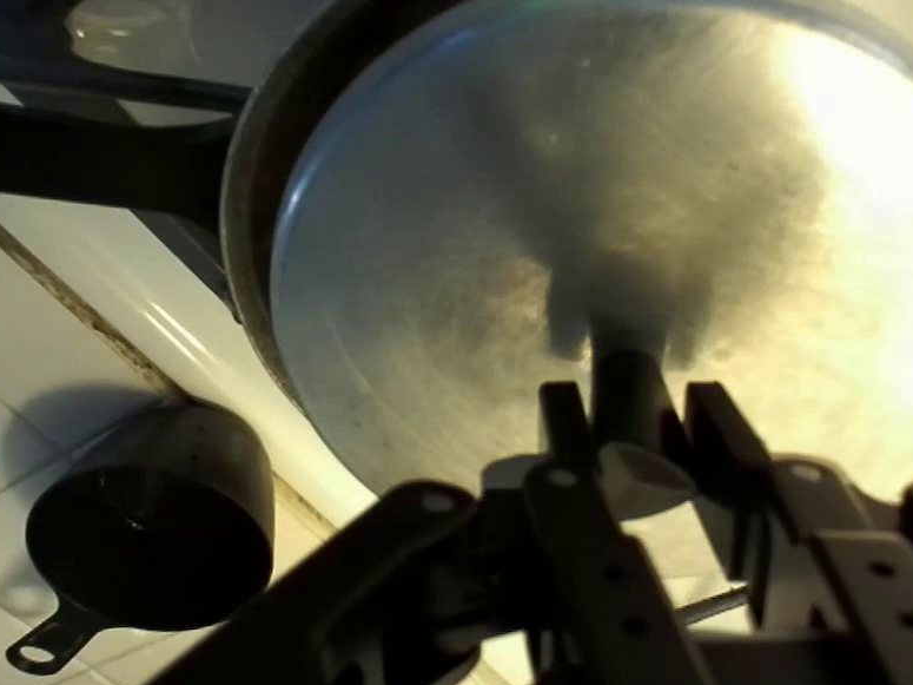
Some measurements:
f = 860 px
Please tell me the depth of the black measuring cup @ 194,472 as seen from the camera. Give it in centimeters.

around 31.2cm

How wide is the black measuring cup @ 194,472 from the gripper's point of view in centimeters?

around 9.7cm

Distance, the black measuring cup @ 194,472 to the round metal lid @ 454,261 in centimeters?

around 18.8cm

How far off is the round metal lid @ 454,261 from whoever took this picture in centimeters?

around 16.6cm

